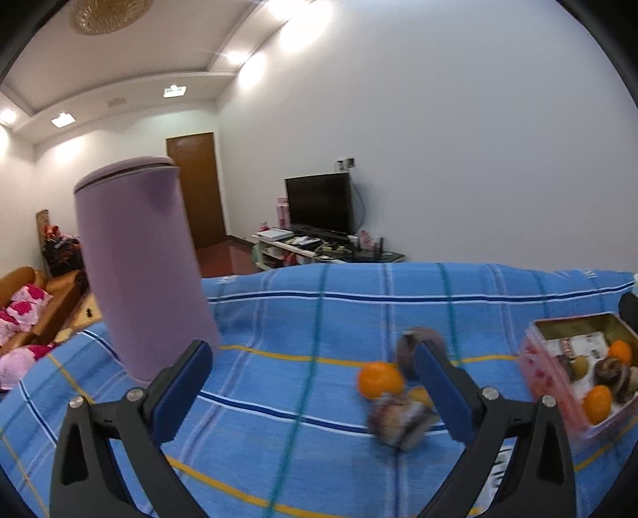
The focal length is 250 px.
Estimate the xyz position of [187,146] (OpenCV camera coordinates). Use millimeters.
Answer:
(-2162, -2179, 3411)

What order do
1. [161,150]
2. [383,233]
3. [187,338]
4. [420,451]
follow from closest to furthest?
[420,451], [187,338], [383,233], [161,150]

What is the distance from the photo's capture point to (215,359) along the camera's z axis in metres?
0.256

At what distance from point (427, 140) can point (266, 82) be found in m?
2.097

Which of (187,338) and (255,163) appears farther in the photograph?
(255,163)

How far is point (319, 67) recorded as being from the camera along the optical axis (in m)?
1.508

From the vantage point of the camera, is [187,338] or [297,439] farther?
[187,338]

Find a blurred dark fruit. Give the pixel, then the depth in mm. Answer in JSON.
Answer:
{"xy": [399, 422], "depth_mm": 132}

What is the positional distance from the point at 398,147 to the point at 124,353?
1.595 m

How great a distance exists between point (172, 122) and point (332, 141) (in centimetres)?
332.3

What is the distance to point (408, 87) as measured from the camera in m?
1.071

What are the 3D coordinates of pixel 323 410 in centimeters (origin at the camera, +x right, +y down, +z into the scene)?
(0.9, 11.6, 18.3)

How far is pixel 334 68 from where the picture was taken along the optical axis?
140.7 cm

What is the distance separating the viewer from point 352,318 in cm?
26.8

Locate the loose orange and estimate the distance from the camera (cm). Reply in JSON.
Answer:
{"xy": [379, 379], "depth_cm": 18.0}

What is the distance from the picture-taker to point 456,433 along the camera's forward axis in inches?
2.37

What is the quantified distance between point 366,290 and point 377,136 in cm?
149.0

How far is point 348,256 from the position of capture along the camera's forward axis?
1.498 metres

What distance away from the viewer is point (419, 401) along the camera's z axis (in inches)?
6.23
